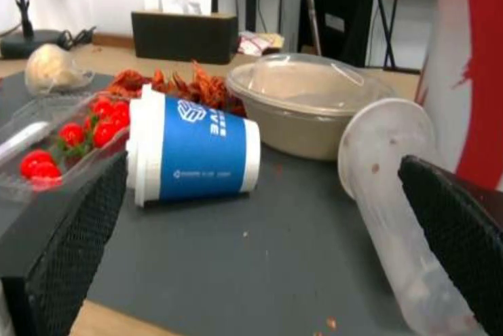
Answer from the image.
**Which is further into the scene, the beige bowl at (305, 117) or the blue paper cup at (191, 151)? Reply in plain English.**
Of the beige bowl at (305, 117) and the blue paper cup at (191, 151), the more remote from the camera is the beige bowl.

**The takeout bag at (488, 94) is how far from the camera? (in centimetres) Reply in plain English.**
From the viewpoint of this photo, the takeout bag at (488, 94) is 23.2 centimetres away.

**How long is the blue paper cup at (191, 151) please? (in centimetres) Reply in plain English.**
Measured along its longest side, the blue paper cup at (191, 151) is about 12.5 centimetres.

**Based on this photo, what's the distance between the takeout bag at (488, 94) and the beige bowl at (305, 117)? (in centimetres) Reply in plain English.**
The actual distance between the takeout bag at (488, 94) and the beige bowl at (305, 117) is close to 16.2 centimetres.

